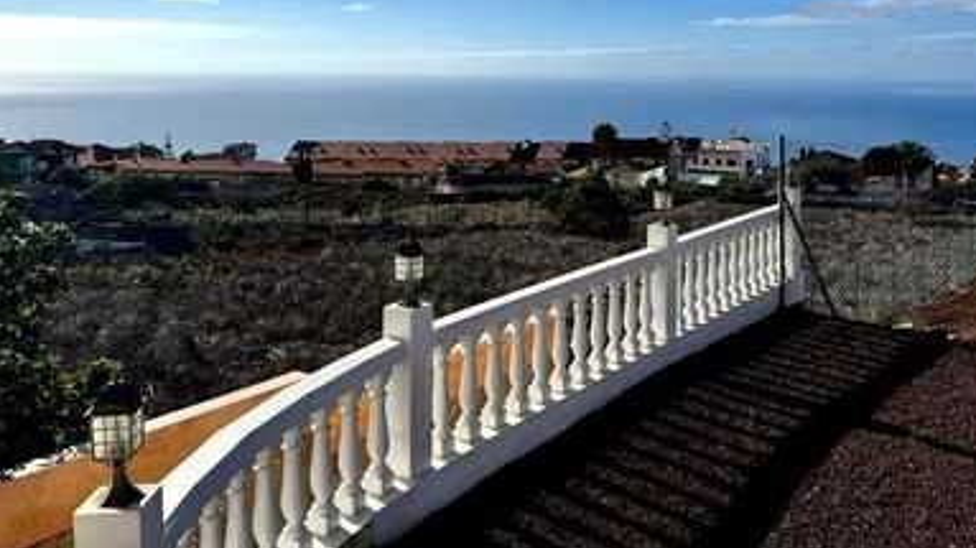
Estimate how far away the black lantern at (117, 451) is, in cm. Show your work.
Endpoints: (117, 379), (117, 509)
True size ~ 36.1 cm
Size in pixels = 509 - 379 = 130 px
Focal length ~ 890 px
Distance from the camera = focal length * true size / size in pixels = 890 * 36.1 / 130 = 247.1 cm
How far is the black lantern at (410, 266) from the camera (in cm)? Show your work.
Endpoints: (409, 235), (409, 307)
True size ~ 39.7 cm
Size in pixels = 307 - 235 = 72 px
Distance from the camera = focal length * true size / size in pixels = 890 * 39.7 / 72 = 490.7 cm
